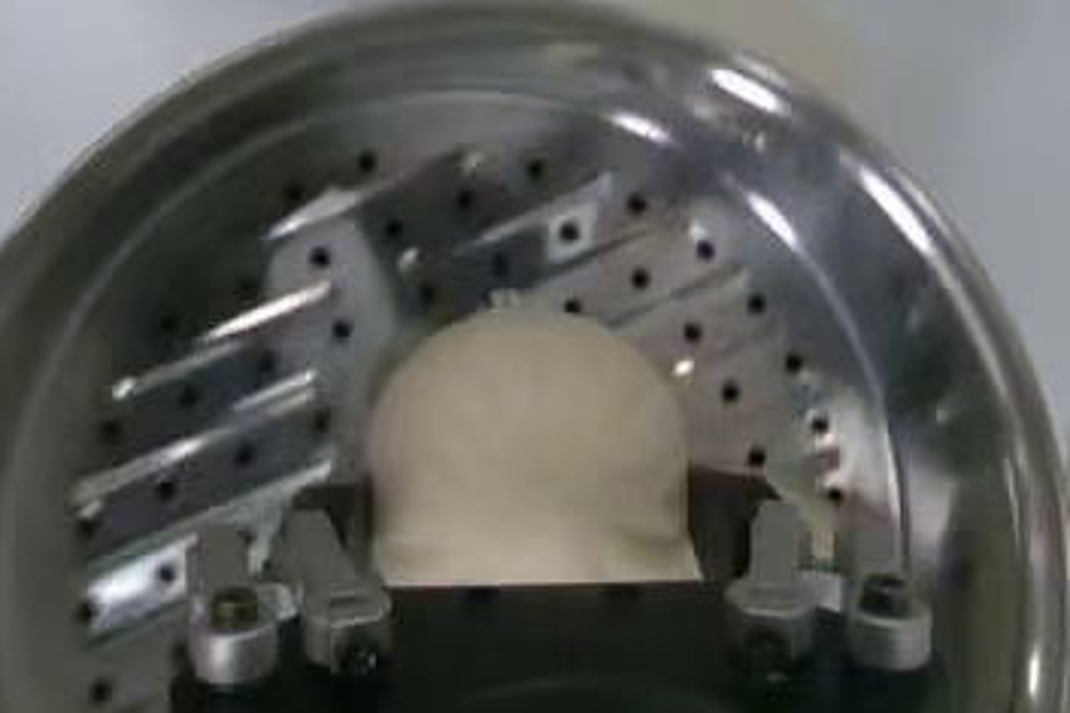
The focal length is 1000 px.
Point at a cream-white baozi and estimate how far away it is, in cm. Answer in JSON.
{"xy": [531, 435], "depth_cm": 21.5}
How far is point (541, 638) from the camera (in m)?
0.155
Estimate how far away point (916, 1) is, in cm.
51.4
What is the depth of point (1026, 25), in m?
0.521
